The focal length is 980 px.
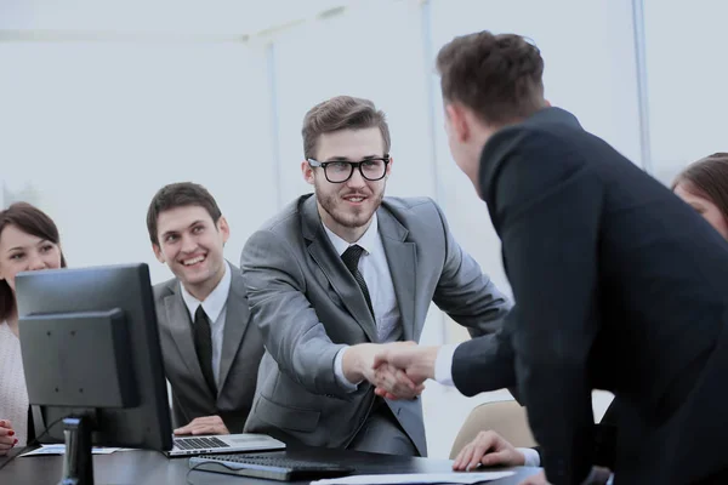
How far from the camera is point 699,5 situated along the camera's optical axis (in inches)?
195

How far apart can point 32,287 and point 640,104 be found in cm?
393

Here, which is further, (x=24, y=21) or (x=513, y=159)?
(x=24, y=21)

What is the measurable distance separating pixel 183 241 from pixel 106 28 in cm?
485

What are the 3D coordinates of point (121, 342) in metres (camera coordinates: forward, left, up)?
(2.13, 0.53, -0.22)

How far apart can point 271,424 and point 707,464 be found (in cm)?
179

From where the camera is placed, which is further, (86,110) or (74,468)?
(86,110)

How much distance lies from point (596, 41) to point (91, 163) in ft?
15.3

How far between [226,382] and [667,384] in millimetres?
2403

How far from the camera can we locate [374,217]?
3.32m

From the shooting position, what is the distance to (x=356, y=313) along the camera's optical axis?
313cm

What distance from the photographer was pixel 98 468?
2.72 meters

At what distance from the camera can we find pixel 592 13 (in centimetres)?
556

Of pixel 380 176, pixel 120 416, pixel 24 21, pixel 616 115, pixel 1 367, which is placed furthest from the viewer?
pixel 24 21

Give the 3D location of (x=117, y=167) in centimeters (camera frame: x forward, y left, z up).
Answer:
(850, 214, 65)

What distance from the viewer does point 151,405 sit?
213cm

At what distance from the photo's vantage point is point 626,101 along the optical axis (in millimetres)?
5438

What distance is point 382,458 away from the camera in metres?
2.53

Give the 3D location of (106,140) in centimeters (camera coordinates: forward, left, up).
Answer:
(846, 222, 88)

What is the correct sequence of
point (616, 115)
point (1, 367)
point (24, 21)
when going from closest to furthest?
point (1, 367) → point (616, 115) → point (24, 21)

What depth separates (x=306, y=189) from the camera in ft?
28.7

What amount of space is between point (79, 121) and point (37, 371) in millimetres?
6352
